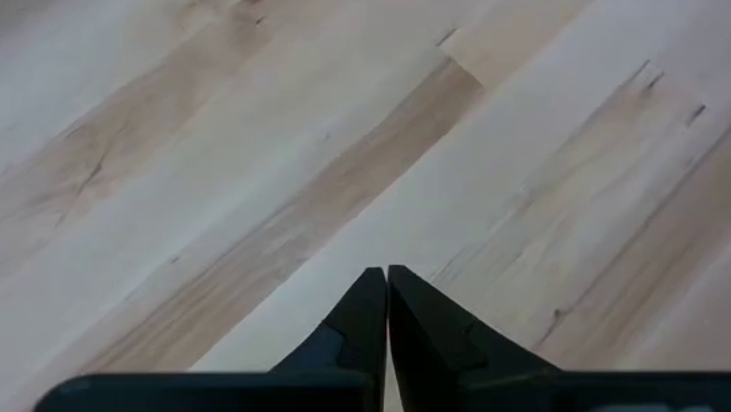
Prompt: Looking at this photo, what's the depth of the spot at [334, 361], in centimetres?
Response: About 6.1 centimetres

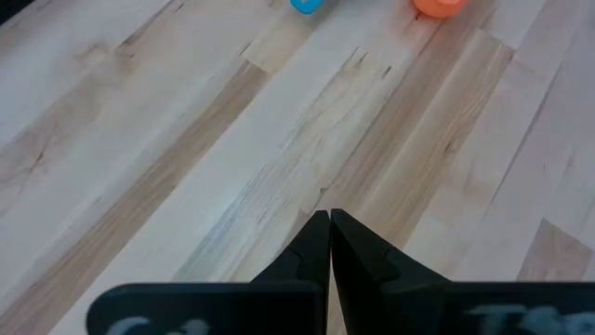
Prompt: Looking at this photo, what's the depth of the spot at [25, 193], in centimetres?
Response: About 23.1 centimetres

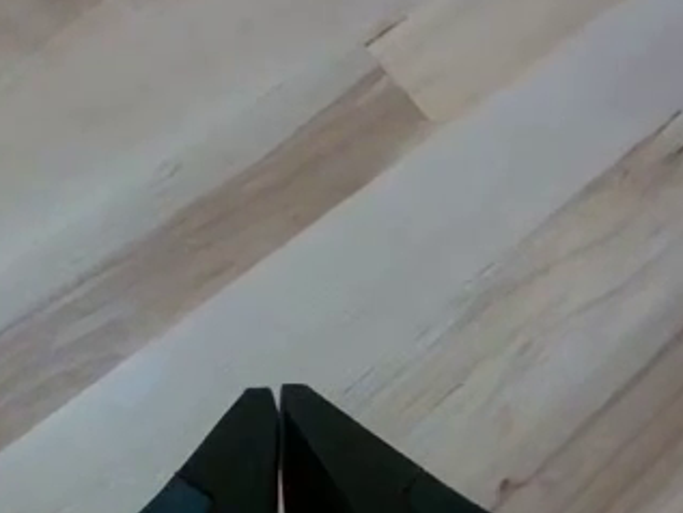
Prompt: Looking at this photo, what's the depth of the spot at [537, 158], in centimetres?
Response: About 24.9 centimetres

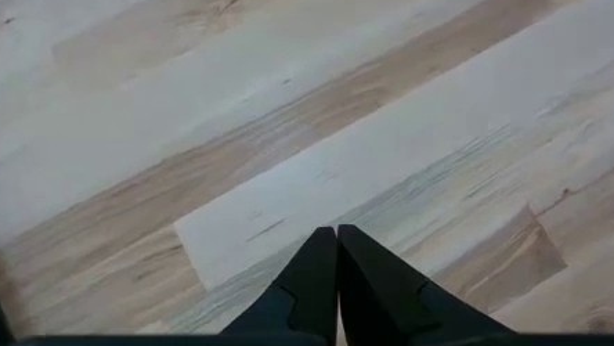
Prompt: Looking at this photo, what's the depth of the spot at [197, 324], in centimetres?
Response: About 24.7 centimetres

